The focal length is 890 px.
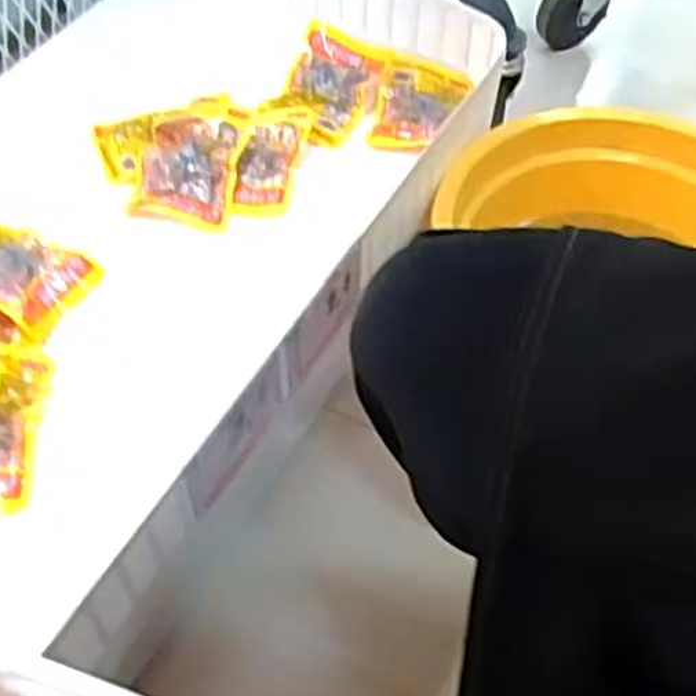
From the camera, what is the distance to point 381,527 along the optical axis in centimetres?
64.5

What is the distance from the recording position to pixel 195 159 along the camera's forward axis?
711 mm

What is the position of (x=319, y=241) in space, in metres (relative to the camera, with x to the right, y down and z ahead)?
(-0.022, -0.083, 0.712)

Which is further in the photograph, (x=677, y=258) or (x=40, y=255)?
(x=40, y=255)

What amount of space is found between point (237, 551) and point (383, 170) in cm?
33.3

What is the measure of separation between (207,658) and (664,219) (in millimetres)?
543

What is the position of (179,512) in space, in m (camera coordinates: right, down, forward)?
(-0.095, 0.093, 0.510)

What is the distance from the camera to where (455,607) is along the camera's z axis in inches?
24.43

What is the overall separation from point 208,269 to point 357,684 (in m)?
0.323

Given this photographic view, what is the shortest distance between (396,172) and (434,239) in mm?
316

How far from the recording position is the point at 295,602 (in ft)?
2.053

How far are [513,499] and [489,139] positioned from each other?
16.28 inches

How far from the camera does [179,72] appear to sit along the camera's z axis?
920 millimetres

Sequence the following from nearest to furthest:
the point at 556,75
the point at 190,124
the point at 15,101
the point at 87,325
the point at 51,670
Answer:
the point at 51,670
the point at 87,325
the point at 190,124
the point at 15,101
the point at 556,75

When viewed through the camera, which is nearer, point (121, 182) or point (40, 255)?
point (40, 255)

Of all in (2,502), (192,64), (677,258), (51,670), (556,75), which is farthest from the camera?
(556,75)

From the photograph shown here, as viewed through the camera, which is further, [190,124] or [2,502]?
[190,124]

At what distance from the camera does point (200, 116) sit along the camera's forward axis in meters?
0.728

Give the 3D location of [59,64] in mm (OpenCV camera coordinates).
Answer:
(-263, -259, 860)

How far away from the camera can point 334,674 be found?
59.9 centimetres

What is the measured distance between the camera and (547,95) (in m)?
1.051

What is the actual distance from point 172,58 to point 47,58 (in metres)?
0.121

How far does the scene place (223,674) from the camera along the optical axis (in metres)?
0.597
